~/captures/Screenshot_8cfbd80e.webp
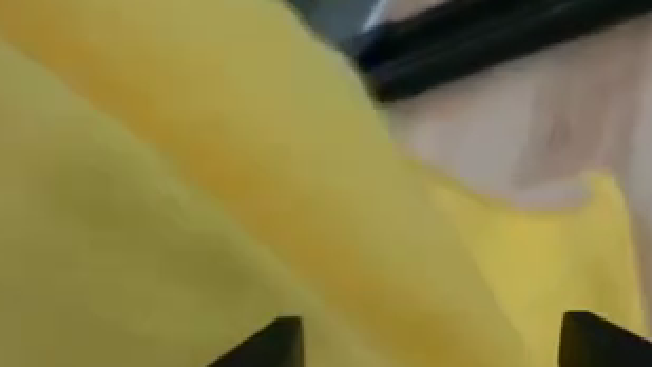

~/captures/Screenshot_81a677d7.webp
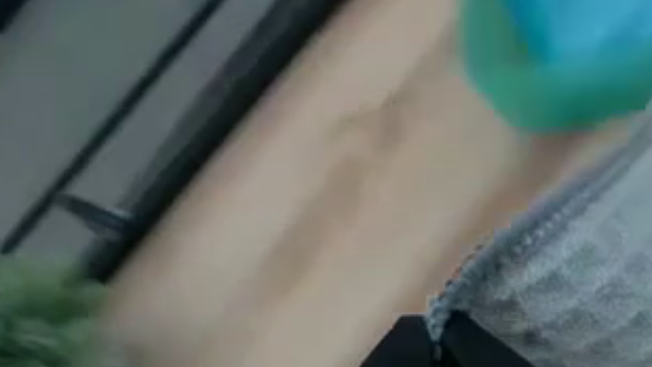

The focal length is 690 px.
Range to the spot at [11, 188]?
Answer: 2220 millimetres
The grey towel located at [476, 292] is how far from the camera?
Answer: 101 millimetres
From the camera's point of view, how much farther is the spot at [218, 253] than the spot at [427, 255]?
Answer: 75 millimetres
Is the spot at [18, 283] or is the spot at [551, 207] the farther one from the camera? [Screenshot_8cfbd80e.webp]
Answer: The spot at [551, 207]
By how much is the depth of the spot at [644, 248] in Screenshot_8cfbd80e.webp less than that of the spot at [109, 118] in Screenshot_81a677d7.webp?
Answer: 1902 millimetres
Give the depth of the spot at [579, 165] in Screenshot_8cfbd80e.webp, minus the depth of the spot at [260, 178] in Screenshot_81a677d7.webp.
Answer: -183 millimetres
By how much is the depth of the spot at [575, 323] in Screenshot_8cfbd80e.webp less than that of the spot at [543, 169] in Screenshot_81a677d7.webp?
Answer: 281 millimetres
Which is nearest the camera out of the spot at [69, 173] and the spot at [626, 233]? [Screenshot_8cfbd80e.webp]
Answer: The spot at [69, 173]
